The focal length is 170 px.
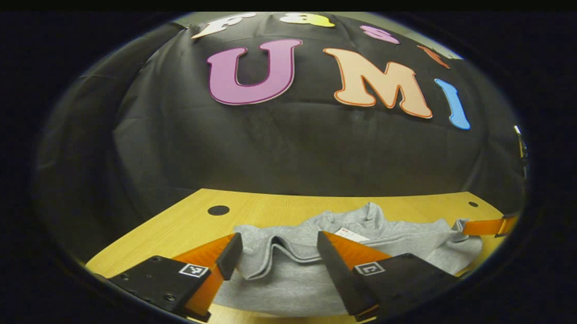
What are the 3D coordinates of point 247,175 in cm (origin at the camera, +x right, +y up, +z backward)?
(-13.5, -5.0, -53.0)

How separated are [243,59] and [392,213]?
2.204 feet

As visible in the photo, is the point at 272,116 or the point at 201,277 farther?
the point at 272,116

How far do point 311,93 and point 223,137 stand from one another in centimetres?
31.4

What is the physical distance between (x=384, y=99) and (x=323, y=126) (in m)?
0.235

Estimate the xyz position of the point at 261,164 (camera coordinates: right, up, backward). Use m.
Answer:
(-0.086, -0.010, -0.520)

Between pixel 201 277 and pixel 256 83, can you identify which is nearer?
pixel 201 277

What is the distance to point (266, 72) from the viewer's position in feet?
1.422

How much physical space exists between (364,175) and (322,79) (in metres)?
0.358

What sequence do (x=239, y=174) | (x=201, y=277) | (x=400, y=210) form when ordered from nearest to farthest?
(x=201, y=277)
(x=400, y=210)
(x=239, y=174)

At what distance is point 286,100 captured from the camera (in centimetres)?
45.1

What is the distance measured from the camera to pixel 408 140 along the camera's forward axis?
1.432 ft

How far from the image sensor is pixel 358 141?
1.555 feet

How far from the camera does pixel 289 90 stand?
0.443m

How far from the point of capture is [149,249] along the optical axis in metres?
0.195

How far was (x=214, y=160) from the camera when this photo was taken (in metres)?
0.522

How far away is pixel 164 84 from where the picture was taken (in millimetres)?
421

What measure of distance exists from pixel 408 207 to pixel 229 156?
0.600 meters

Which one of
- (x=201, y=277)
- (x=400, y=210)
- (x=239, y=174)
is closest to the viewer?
(x=201, y=277)

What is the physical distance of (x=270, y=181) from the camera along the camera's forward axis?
0.534 metres

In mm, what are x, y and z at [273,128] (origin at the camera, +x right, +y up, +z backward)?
(-45, 114, -484)

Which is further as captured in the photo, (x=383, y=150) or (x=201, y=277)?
(x=383, y=150)

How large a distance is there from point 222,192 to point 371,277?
0.537 metres
